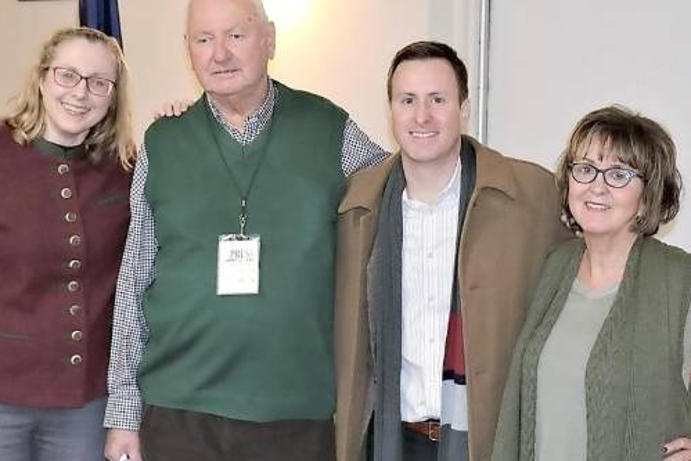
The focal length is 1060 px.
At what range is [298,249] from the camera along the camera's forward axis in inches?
83.8

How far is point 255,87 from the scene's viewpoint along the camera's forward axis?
7.17 ft

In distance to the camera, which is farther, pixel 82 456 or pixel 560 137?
pixel 560 137

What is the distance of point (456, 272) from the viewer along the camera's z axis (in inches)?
80.6

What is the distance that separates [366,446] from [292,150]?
64 centimetres

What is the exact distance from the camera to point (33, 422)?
228 cm

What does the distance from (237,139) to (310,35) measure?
151cm

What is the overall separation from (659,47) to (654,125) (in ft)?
3.69

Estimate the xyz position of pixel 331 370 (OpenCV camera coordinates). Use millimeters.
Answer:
(-28, 287, 2168)

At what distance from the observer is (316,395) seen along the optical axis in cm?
214

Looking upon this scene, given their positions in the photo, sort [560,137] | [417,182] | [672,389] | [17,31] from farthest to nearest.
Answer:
[17,31], [560,137], [417,182], [672,389]

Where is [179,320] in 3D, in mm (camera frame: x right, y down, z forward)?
(-336, 182, 2138)

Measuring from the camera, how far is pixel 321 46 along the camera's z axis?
3620 millimetres

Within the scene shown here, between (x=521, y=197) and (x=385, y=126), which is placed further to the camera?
(x=385, y=126)

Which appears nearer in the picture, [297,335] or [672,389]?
[672,389]

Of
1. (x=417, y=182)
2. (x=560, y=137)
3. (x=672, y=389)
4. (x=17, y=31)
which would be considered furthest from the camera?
(x=17, y=31)

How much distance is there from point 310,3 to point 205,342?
1.81 metres

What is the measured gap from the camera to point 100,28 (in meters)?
3.28

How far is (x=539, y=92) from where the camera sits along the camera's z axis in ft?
10.4

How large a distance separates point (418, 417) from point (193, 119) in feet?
2.55

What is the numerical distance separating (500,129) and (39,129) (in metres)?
1.49

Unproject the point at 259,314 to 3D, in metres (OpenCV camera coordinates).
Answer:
(-0.17, 0.17, 2.10)

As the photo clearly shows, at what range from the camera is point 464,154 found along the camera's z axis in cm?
215
